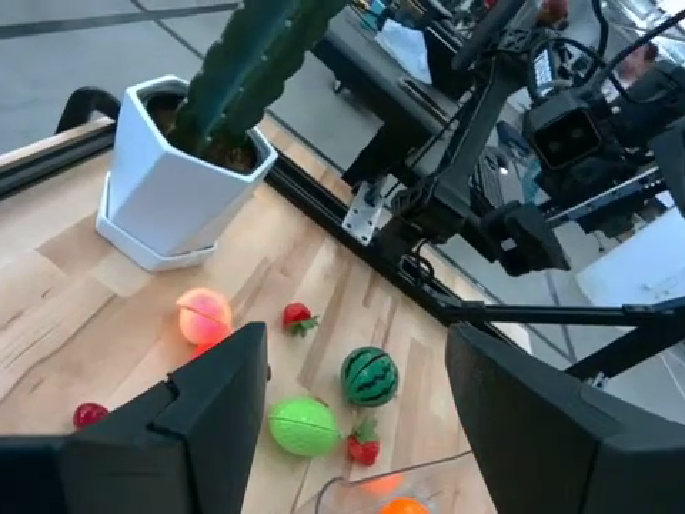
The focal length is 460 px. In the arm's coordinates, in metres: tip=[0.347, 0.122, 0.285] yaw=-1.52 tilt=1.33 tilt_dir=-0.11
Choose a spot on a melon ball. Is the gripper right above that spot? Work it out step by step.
Melon ball: pixel (371, 377)
Where the gripper would land: below the picture
Offset right in the picture ~ 0.200 m
Offset up in the picture ~ 0.235 m
Picture right, in the arm's axes = (cos(yaw), sin(yaw)) = (cos(-1.52), sin(-1.52)) = (0.051, -0.999)
Picture up, in the arm's axes = (-sin(yaw), cos(yaw)) = (0.999, 0.051)
Move = offset right * picture right + offset up * picture up = 0.200 * (0.051, -0.999) + 0.235 * (0.999, 0.051) = (0.245, -0.188) m
New position = tip + move = (0.347, 0.122) + (0.245, -0.188) = (0.592, -0.066) m
Length of the move = sqrt(0.245**2 + (-0.188)**2) = 0.309 m
Lined up (within 0.02 m)? 0.309 >= 0.02, so no
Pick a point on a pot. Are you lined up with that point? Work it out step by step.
Pot: pixel (183, 180)
Where the gripper would land: below the picture
Offset right in the picture ~ -0.051 m
Offset up in the picture ~ 0.270 m
Picture right, in the arm's axes = (cos(yaw), sin(yaw)) = (cos(-1.52), sin(-1.52)) = (0.051, -0.999)
Picture up, in the arm's axes = (-sin(yaw), cos(yaw)) = (0.999, 0.051)
Move = offset right * picture right + offset up * picture up = -0.051 * (0.051, -0.999) + 0.270 * (0.999, 0.051) = (0.267, 0.065) m
New position = tip + move = (0.347, 0.122) + (0.267, 0.065) = (0.614, 0.187) m
Length of the move = sqrt(0.267**2 + 0.065**2) = 0.275 m
Lined up (within 0.02 m)? 0.275 >= 0.02, so no
